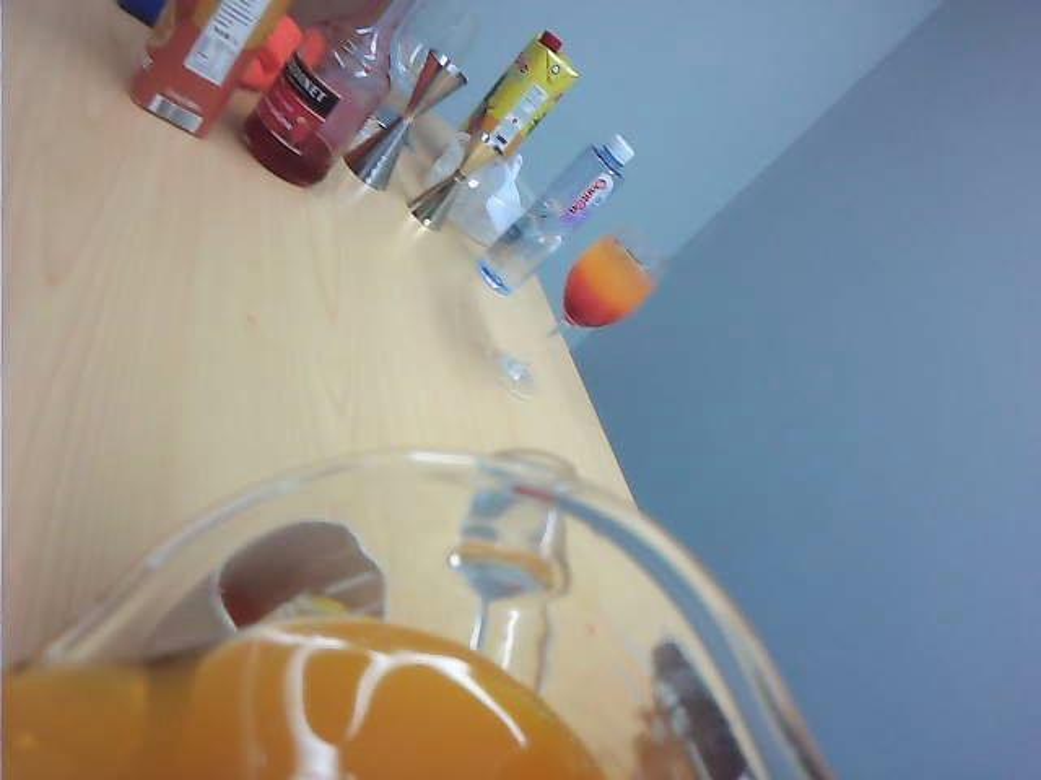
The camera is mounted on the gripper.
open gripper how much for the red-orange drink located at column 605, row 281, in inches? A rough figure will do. 4 inches
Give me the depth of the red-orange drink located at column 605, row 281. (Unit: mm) 729 millimeters
